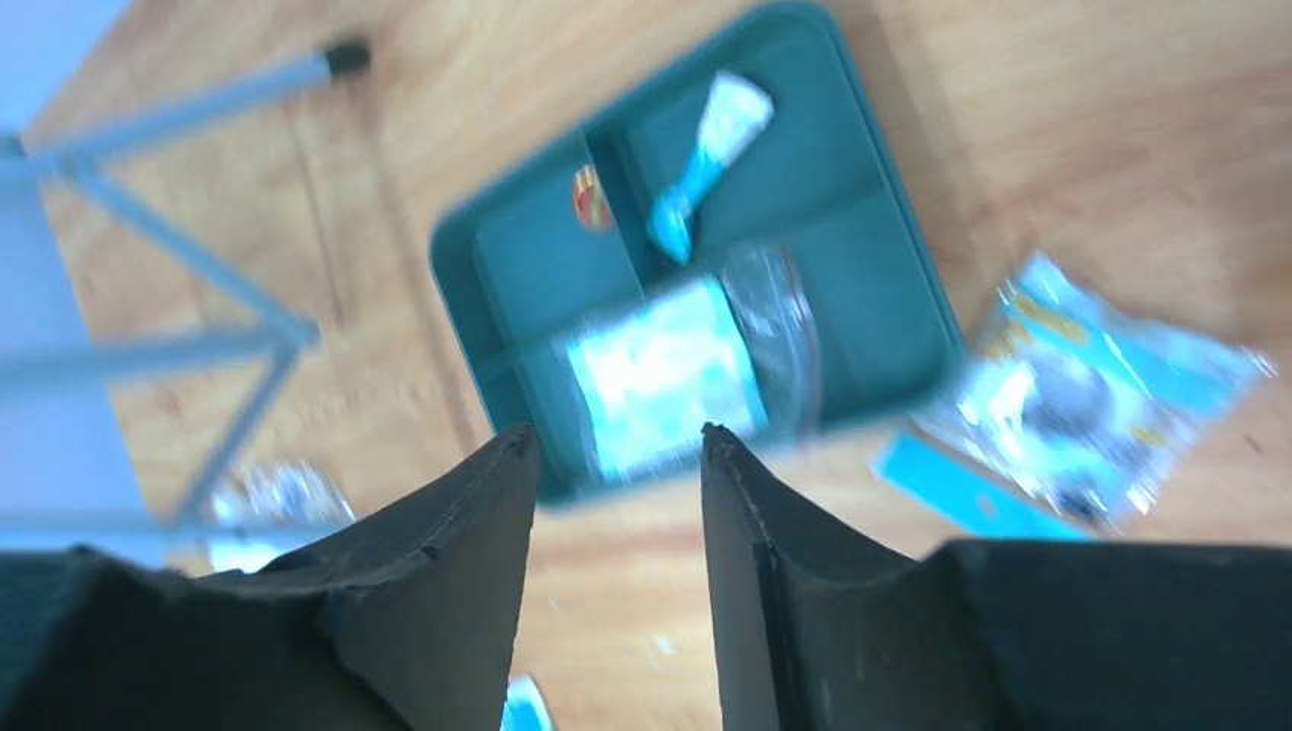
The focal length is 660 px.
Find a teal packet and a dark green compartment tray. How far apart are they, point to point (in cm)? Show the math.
Teal packet: pixel (1091, 392), depth ≈ 21.1 cm
Dark green compartment tray: pixel (530, 273), depth ≈ 33.1 cm
Difference in the image plane ≈ 20.9 cm
Depth difference = 33.1 - 21.1 = 12.0 cm
Straight-line distance = √(difference in the image plane² + depth difference²) = √(20.9² + 12.0²) = 24.1 cm
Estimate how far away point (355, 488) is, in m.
0.436
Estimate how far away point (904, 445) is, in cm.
24.8
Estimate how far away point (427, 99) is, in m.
0.346
